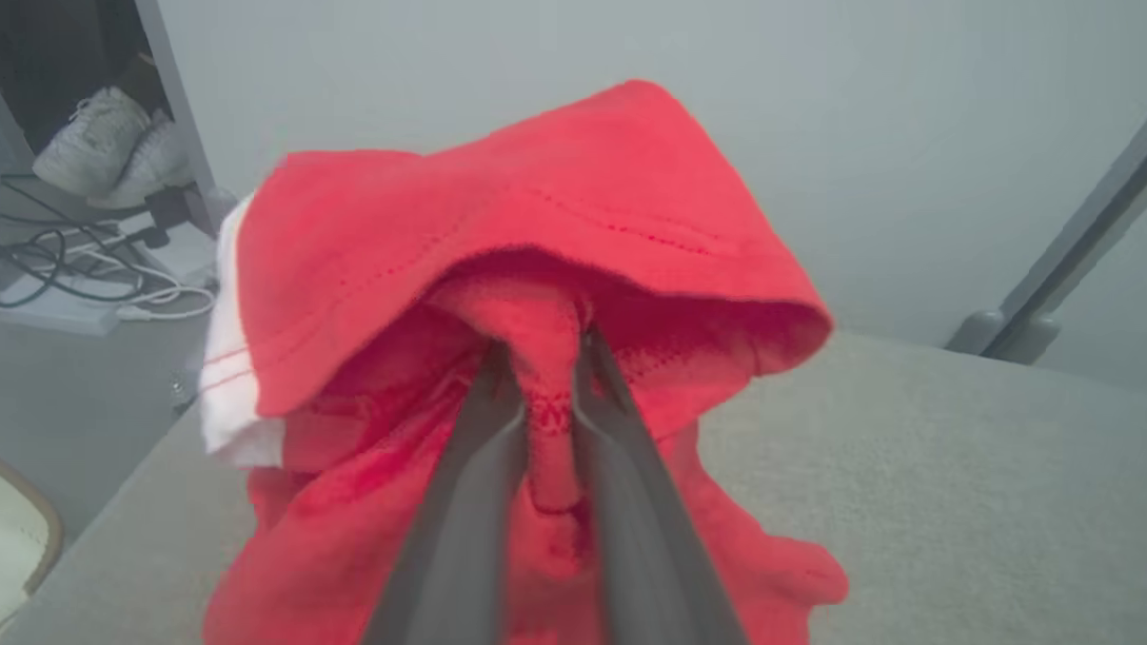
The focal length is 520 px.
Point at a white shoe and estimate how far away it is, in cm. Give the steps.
Location: (81, 161)
Opposite edges: (62, 188), (132, 99)
Size in pixels = sqrt((132 - 62)**2 + (188 - 99)**2) = 113 px
True size ~ 20.5 cm
Depth = focal length * true size / size in pixels = 520 * 20.5 / 113 = 94.3 cm
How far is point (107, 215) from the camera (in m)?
0.966
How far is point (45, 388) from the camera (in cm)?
69.1
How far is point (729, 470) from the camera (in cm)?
23.8
